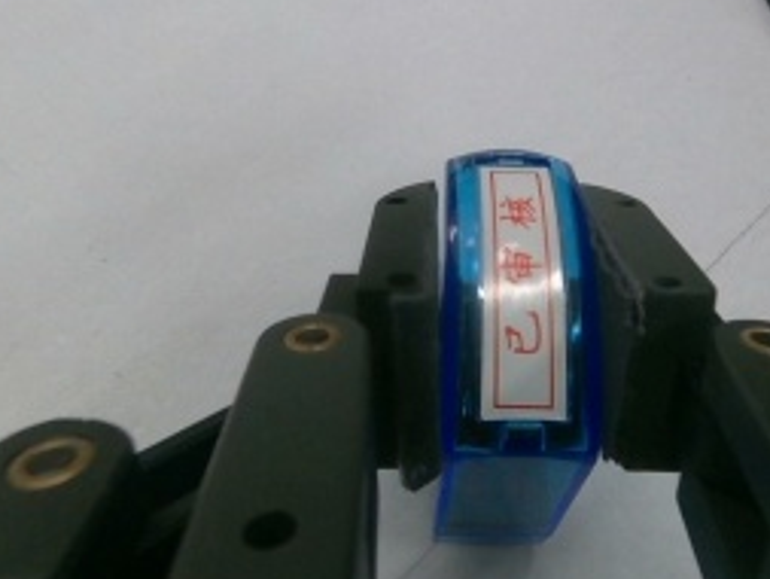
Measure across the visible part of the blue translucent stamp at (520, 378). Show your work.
Actual size ≈ 7.0 cm
Opposite edges: (516, 539), (527, 152)
Apparent size = √((527 − 516)² + (539 − 152)²) = 387 px
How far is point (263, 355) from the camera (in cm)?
7.6
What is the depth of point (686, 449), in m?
0.088
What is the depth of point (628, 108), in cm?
17.4
